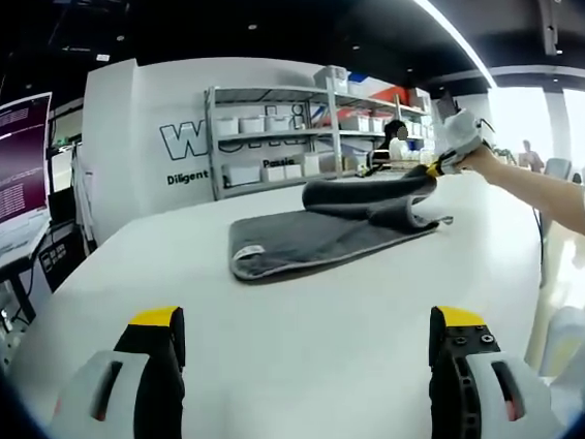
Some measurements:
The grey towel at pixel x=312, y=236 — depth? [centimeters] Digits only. 38.0
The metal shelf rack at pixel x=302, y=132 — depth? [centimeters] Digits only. 250.6
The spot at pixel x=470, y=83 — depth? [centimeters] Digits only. 339.8
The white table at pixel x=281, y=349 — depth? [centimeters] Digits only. 15.0
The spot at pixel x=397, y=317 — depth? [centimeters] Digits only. 16.0
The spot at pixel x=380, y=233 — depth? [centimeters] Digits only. 34.2
